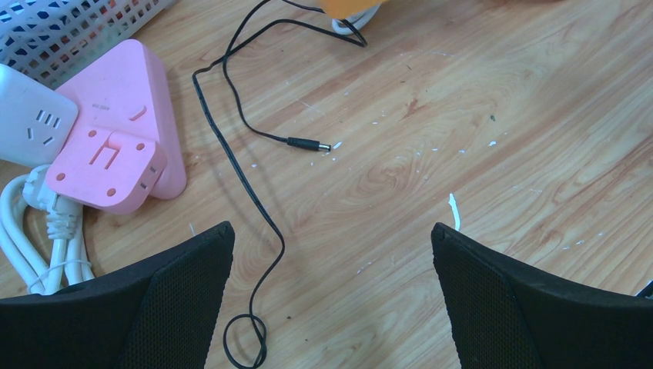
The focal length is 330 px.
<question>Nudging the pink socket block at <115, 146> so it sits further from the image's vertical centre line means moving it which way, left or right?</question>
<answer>Left</answer>
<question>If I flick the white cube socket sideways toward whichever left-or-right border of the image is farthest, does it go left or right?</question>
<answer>Right</answer>
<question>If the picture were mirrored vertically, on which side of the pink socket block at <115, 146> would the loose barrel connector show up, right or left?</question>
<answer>Right</answer>
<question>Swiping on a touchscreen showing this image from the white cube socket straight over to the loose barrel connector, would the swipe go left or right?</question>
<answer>Right</answer>
